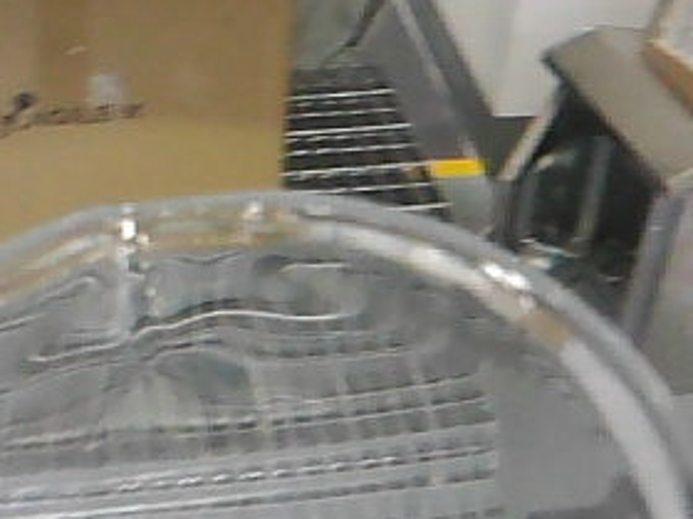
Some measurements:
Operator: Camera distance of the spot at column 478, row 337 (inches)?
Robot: 5 in
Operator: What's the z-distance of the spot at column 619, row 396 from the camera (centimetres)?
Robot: 11 cm
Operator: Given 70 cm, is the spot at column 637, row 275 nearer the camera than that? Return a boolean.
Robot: False
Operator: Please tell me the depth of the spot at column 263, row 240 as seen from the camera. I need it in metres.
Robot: 0.12 m
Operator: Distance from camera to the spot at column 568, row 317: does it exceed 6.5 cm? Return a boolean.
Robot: True
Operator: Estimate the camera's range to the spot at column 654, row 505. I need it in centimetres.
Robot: 10 cm
